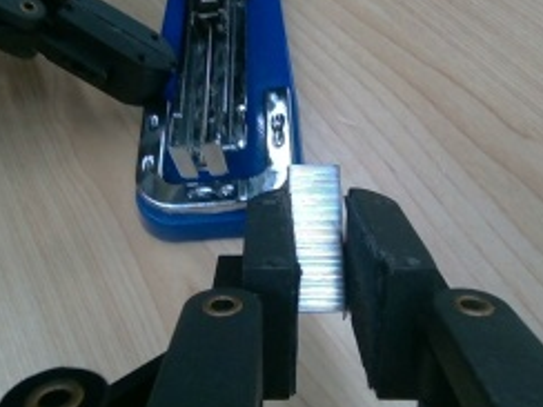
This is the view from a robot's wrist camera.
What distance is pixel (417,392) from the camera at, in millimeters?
76 mm
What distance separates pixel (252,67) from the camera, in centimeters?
17.8 cm
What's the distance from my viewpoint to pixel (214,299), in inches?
2.7 in
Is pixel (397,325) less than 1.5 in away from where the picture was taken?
No
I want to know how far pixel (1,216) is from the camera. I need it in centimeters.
17.9 cm
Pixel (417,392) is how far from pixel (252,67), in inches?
5.2 in
